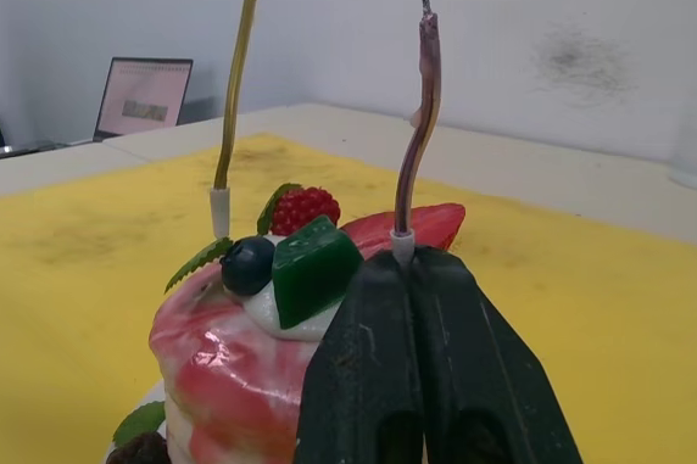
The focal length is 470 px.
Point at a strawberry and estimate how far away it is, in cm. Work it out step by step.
Pixel: (293, 206)
Edges: (265, 210), (339, 210)
Size in pixels = 339 - 265 = 74 px
Real size ≈ 2.1 cm
Distance from the camera = focal length * real size / size in pixels = 470 * 2.1 / 74 = 13.3 cm
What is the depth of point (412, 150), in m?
0.097
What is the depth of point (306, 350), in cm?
10.0
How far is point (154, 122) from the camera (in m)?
1.028
